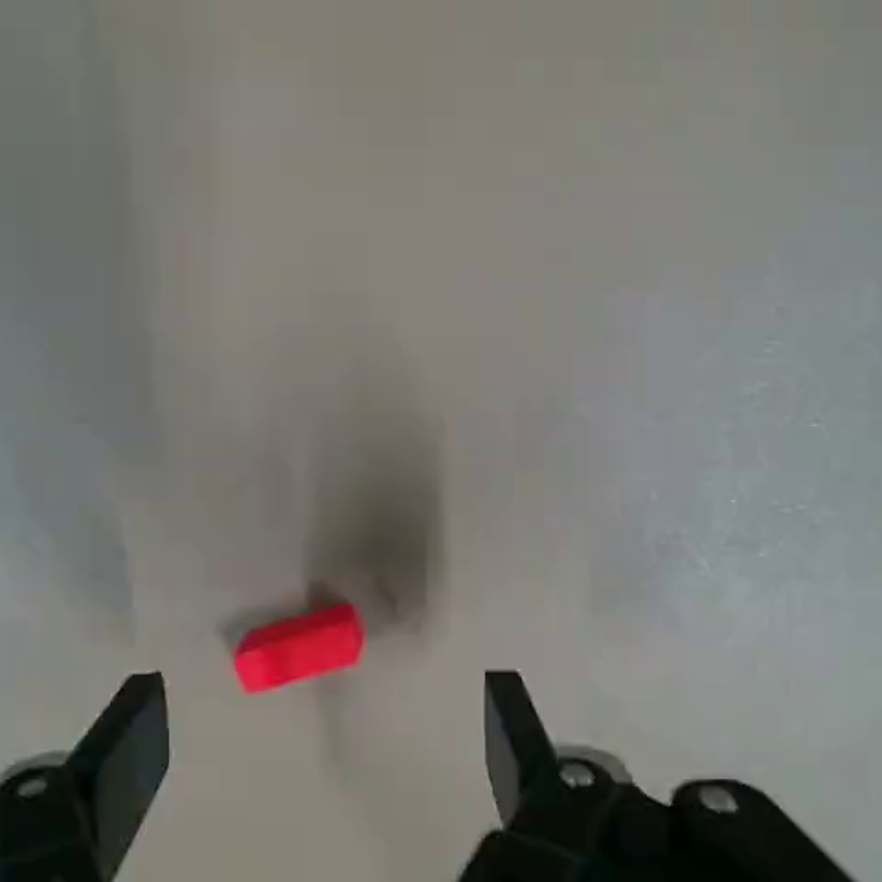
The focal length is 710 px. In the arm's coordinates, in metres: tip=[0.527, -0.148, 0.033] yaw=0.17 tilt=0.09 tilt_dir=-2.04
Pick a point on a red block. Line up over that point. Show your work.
Red block: at (313, 644)
Where the gripper would land: (340, 646)
Error right in the image ≈ -0.006 m
Error up in the image ≈ 0.000 m
Image right, in the arm's axes = (cos(yaw), sin(yaw)) = (cos(0.17), sin(0.17)) = (0.986, 0.169)
Image up, in the arm's axes = (-sin(yaw), cos(yaw)) = (-0.169, 0.986)
Move = error right · image right + error up · image up = -0.006 · (0.986, 0.169) + 0.000 · (-0.169, 0.986) = (-0.006, -0.001) m
Target = tip + move = (0.527, -0.148) + (-0.006, -0.001) = (0.521, -0.149) m
Length of the move = √((-0.006)² + (-0.001)²) = 0.006 m
Lined up already (within 0.02 m)? 0.006 < 0.02, so yes
